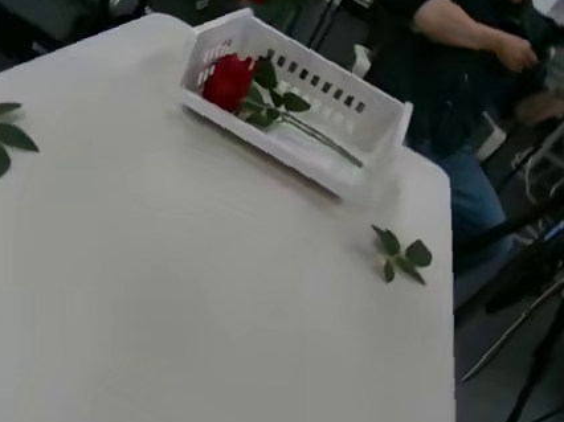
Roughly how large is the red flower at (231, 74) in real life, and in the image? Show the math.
Actual span: about 8.3 cm
Edges: (217, 104), (240, 58)
Span in pixels = sqrt((240 - 217)^2 + (104 - 58)^2) = 51 px
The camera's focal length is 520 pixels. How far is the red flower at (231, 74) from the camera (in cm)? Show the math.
Distance from the camera = focal length * actual span / span in pixels = 520 * 8.3 / 51 = 84.6 cm
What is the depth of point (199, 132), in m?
0.81
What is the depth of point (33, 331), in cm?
45.8
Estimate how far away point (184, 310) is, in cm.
54.5
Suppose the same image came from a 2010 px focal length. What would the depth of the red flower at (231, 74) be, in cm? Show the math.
Distance from the camera = focal length * actual span / span in pixels = 2010 * 8.3 / 51 = 327.1 cm
